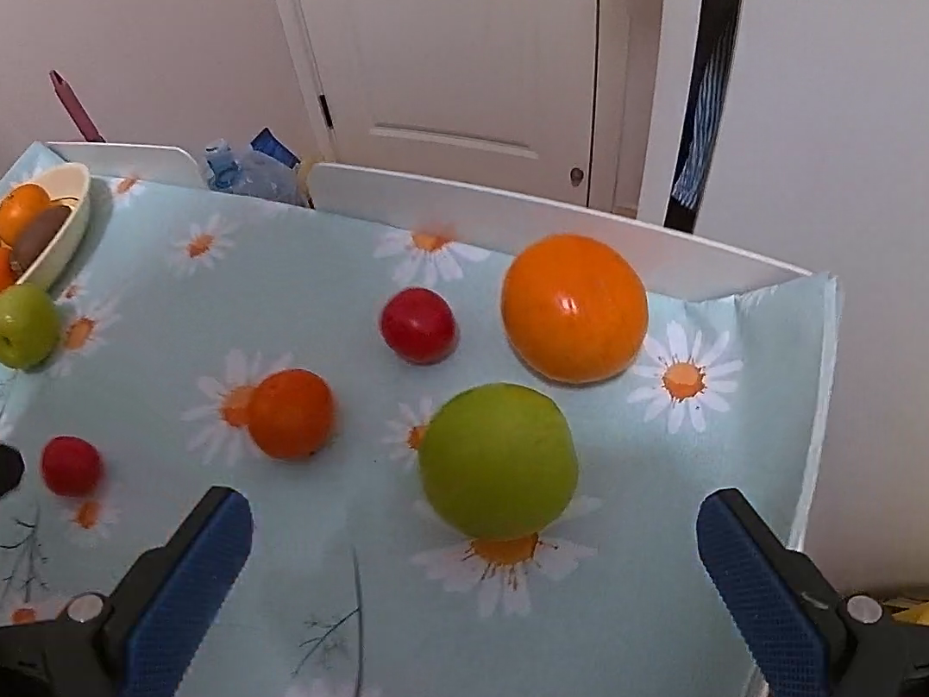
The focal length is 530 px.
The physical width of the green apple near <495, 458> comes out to 2.0 inches.
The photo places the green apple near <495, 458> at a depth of 6.1 inches.
